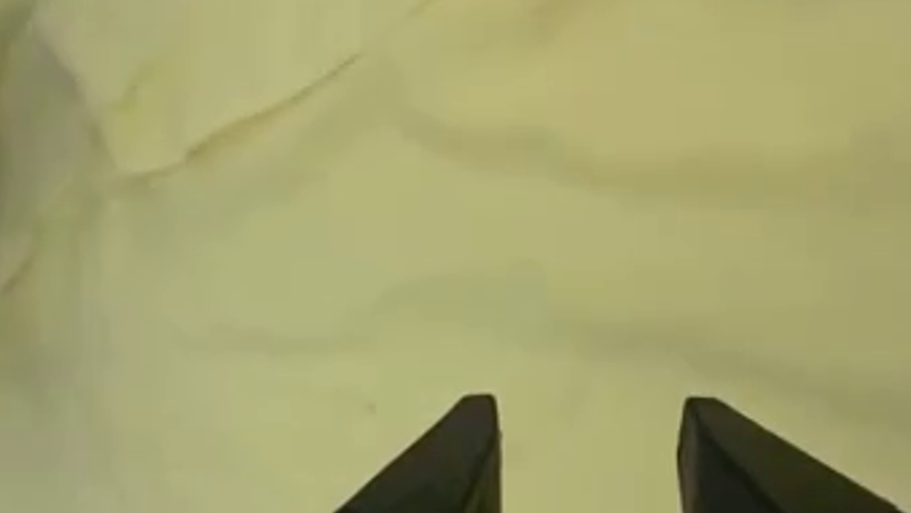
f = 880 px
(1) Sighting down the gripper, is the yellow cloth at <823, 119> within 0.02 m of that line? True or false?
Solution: false
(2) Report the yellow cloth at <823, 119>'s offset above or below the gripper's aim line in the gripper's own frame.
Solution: 0.027 m up
